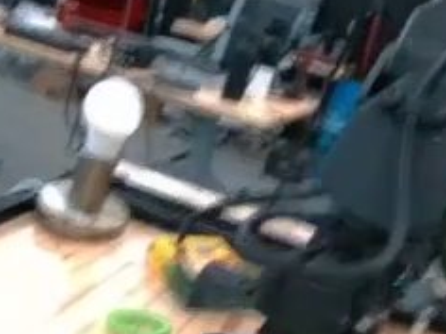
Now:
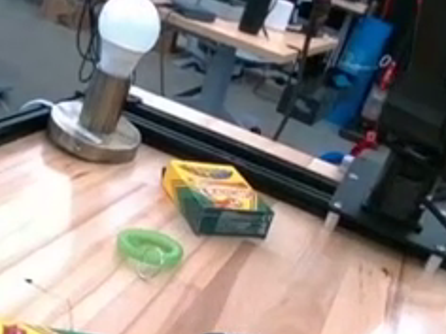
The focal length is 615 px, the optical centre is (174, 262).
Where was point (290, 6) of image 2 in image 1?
[271, 71]
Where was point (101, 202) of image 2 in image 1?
[90, 281]
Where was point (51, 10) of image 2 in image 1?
[40, 85]
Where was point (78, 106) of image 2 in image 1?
[66, 186]
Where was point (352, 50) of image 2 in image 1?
[334, 108]
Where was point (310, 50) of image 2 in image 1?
[291, 115]
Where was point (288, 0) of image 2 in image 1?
[269, 66]
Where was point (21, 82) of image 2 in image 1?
[12, 153]
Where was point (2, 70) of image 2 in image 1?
out of view
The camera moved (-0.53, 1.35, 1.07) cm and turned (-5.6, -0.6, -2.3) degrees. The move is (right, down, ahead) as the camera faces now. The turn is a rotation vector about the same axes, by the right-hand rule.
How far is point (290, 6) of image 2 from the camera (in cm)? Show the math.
Same point in image 1: (271, 71)
Lens distortion: small
Corrected for the turn = (271, 71) rotated by (5.6, 0.6, 2.3) degrees = (290, 7)
Parallax in y = 7 - 6 = 1 px, too small to triangulate
Depth by eye ≈ 203.1 cm
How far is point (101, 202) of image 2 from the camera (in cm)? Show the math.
Same point in image 1: (90, 281)
Lens distortion: small
Corrected for the turn = (90, 281) rotated by (5.6, 0.6, 2.3) degrees = (97, 218)
Parallax in y = 218 - 202 = 16 px
Pixels from centre = 218 - 262 = -44 px
Depth = (focal length · move down - pixels from centre · move ahead) / parallax = (615 · 1.35 - (-44) · 1.07) / 16 = (830.25 - (-47.08)) / 16 = 877.33 / 16 = 54.8 cm
